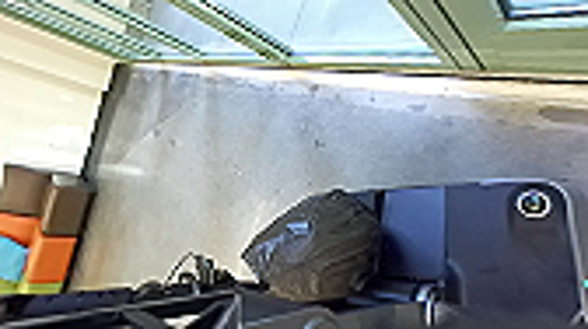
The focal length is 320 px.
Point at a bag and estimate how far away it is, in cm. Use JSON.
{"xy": [309, 253], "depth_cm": 70.8}
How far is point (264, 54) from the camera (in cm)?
156.0
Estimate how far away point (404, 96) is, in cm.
117.1
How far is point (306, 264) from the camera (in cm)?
70.0
